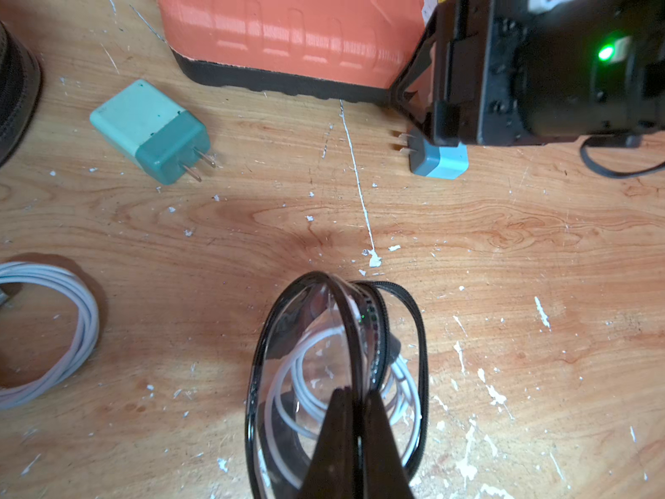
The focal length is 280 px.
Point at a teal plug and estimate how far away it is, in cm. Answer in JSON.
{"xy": [143, 123], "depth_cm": 16.5}
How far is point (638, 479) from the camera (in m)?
0.259
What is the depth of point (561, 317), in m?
0.275
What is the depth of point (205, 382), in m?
0.167
